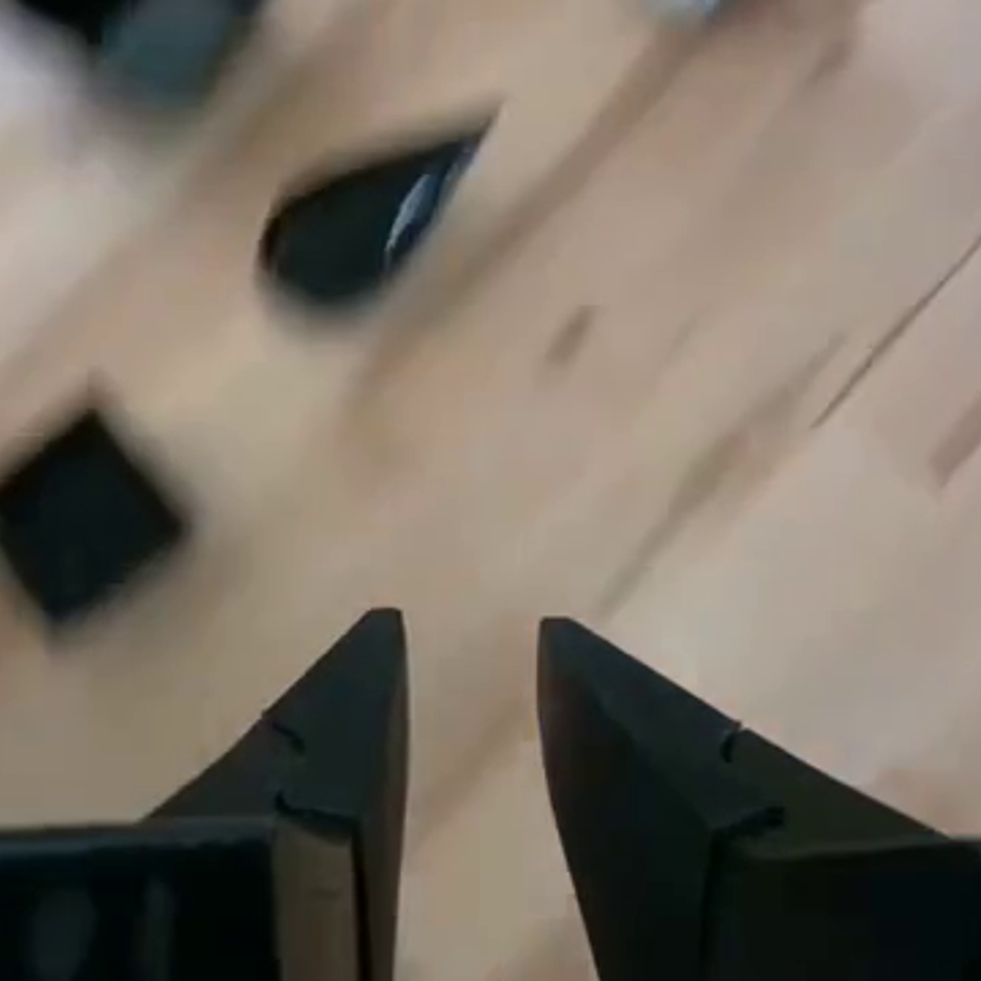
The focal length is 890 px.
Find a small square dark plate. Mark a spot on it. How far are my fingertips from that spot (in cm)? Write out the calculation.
Where the fingertips would meet: at (481, 653), depth ≈ 11.0 cm
Small square dark plate: at (80, 519), depth ≈ 29.4 cm
Ahead = object depth − fingertip depth = 29.4 − 11.0 = 18.4 cm
Right of the fingertips ≈ -11.7 cm
Down from the fingertips ≈ -1.2 cm
Distance = √(ahead² + right² + down²) = √(18.4² + (-11.7)² + (-1.2)²) = 21.8 cm
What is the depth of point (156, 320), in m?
0.320
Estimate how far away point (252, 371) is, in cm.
31.6
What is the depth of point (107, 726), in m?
0.302
